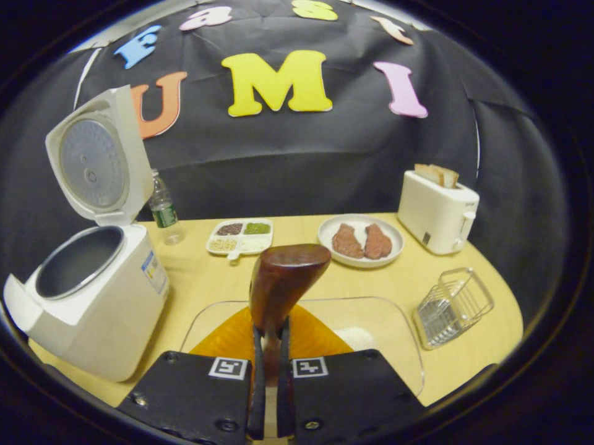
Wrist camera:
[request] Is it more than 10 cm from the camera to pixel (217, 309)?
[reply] yes
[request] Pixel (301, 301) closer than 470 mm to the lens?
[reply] yes
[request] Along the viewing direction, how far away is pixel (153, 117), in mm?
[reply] 464 mm
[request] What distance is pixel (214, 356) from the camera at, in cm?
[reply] 6.4 cm
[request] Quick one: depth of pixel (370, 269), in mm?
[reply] 368 mm
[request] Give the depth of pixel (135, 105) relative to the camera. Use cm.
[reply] 40.9 cm
